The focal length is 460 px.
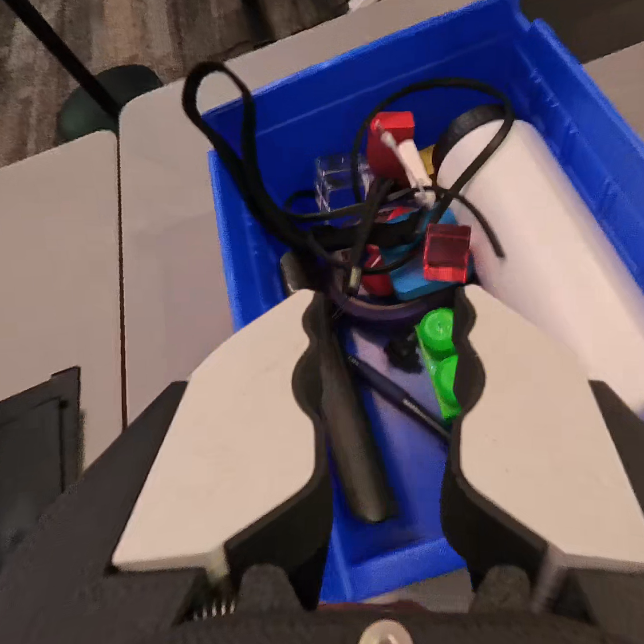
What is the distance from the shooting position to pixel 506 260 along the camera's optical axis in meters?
0.236

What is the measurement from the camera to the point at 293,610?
55 millimetres

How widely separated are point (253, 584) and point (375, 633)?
0.056 feet

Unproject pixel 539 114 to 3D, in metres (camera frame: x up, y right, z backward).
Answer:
(0.134, 0.144, -0.284)

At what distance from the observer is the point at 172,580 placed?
0.205 feet

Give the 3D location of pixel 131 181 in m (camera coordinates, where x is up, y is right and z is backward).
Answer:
(0.133, -0.175, -0.479)

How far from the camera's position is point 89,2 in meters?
2.192

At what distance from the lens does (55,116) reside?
6.176 feet

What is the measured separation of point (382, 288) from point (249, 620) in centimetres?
26.0

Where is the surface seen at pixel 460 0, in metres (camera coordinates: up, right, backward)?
(0.313, 0.140, -0.441)

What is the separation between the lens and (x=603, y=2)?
381mm

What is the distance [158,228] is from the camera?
1.446ft

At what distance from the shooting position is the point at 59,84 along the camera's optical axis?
1.972 m

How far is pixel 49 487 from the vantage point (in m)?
0.361
